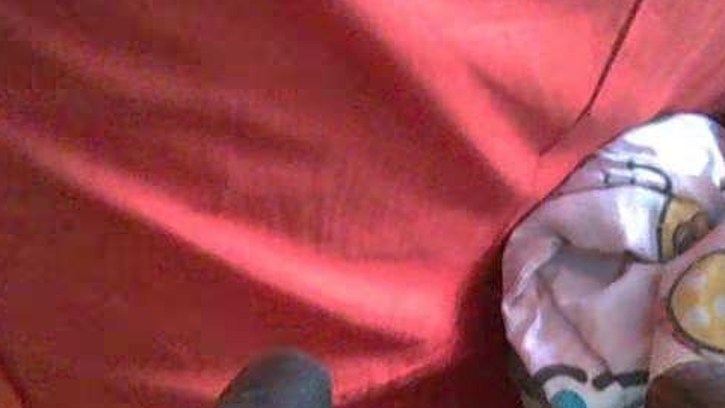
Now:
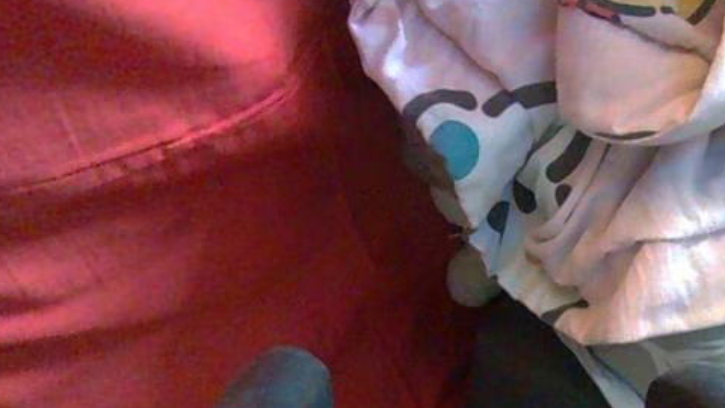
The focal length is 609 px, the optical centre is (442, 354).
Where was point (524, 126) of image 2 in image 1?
[620, 398]
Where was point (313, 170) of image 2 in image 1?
[450, 389]
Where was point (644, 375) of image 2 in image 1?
out of view
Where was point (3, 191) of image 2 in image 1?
out of view
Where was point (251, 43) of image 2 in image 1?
[439, 319]
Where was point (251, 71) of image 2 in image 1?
[433, 335]
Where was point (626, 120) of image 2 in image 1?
out of view
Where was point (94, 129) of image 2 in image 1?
[334, 373]
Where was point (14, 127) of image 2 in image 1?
hidden
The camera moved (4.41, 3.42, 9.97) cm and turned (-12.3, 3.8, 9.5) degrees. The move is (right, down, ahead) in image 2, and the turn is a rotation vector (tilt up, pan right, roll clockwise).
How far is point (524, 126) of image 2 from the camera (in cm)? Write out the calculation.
In image 1: (620, 398)
Lens distortion: small
Without the rotation = (620, 398) rotated by (12.3, -3.8, -9.5) degrees = (573, 241)
Shift in y = 241 - 126 = 115 px
Pixels from centre = 241 - 354 = -113 px
Depth = (focal length · move down - pixels from centre · move ahead) / shift = (609 · 3.42 - (-113) · 9.97) / 115 = (2082.78 - (-1126.61)) / 115 = 3209.39 / 115 = 27.9 cm
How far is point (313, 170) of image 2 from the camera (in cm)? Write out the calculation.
In image 1: (450, 389)
Lens distortion: small
Without the rotation = (450, 389) rotated by (12.3, -3.8, -9.5) degrees = (404, 260)
Shift in x = 404 - 313 = 91 px
Pixels from centre = 404 - 442 = -38 px
Depth = (focal length · move right - pixels from centre · move ahead) / shift = (609 · 4.41 - (-38) · 9.97) / 91 = (2685.69 - (-378.86)) / 91 = 3064.55 / 91 = 33.7 cm
